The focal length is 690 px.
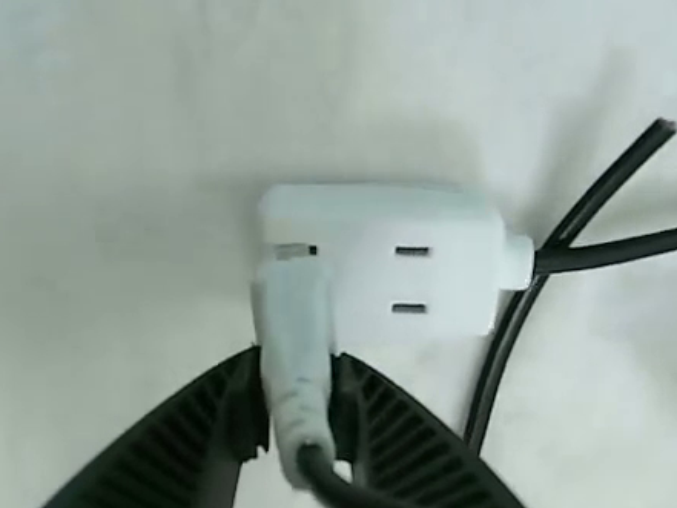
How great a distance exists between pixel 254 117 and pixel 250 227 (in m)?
0.025

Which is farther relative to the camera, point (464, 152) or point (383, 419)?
point (464, 152)

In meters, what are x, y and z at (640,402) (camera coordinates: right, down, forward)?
(0.075, 0.037, 0.171)

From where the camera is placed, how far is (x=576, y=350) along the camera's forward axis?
0.544 ft

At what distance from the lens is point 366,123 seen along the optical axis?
151 mm

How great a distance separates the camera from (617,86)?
14.6cm

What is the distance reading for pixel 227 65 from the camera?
148 millimetres

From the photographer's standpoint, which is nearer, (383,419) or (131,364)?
(383,419)

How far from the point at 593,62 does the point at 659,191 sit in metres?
0.031

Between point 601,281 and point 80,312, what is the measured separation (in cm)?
12.3

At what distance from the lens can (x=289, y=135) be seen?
152mm

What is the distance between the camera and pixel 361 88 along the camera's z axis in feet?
0.489

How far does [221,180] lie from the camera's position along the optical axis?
0.509ft

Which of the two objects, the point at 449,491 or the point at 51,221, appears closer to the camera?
the point at 449,491

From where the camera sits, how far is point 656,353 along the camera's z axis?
0.546 ft

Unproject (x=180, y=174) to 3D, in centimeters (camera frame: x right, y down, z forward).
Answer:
(-3.5, -1.8, 15.5)

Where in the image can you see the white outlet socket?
(416,278)

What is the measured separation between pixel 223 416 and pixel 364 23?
0.276ft
